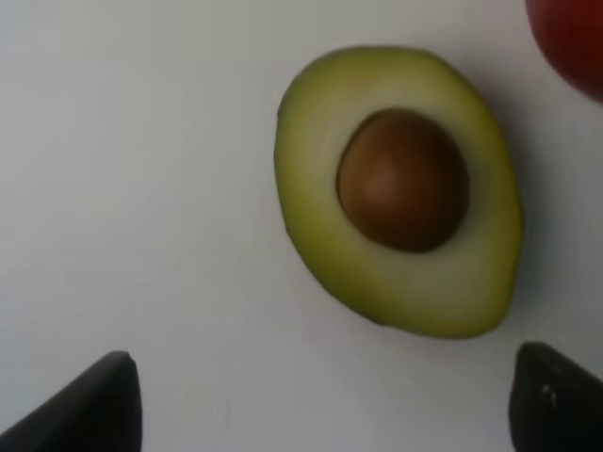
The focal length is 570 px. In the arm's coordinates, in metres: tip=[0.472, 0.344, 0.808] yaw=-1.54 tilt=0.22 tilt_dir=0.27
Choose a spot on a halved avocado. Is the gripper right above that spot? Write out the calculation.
Halved avocado: pixel (399, 193)
Where the gripper would land: (326, 295)
Offset right in the image ≈ 0.020 m
Offset up in the image ≈ 0.032 m
Image right, in the arm's axes = (cos(yaw), sin(yaw)) = (cos(-1.54), sin(-1.54)) = (0.031, -1.000)
Image up, in the arm's axes = (-sin(yaw), cos(yaw)) = (1.000, 0.031)
Move = offset right * image right + offset up * image up = 0.020 * (0.031, -1.000) + 0.032 * (1.000, 0.031) = (0.033, -0.019) m
Goal = tip + move = (0.472, 0.344) + (0.033, -0.019) = (0.505, 0.325) m
Length of the move = sqrt(0.033^2 + (-0.019)^2) = 0.038 m
Lined up (within 0.02 m)? 0.038 >= 0.02, so no
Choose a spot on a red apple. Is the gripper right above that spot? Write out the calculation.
Red apple: pixel (566, 25)
Where the gripper would land: (326, 295)
Offset right in the image ≈ 0.054 m
Offset up in the image ≈ 0.072 m
Image right, in the arm's axes = (cos(yaw), sin(yaw)) = (cos(-1.54), sin(-1.54)) = (0.031, -1.000)
Image up, in the arm's axes = (-sin(yaw), cos(yaw)) = (1.000, 0.031)
Move = offset right * image right + offset up * image up = 0.054 * (0.031, -1.000) + 0.072 * (1.000, 0.031) = (0.074, -0.052) m
Goal = tip + move = (0.472, 0.344) + (0.074, -0.052) = (0.546, 0.292) m
Length of the move = sqrt(0.074^2 + (-0.052)^2) = 0.090 m
Lined up (within 0.02 m)? 0.090 >= 0.02, so no
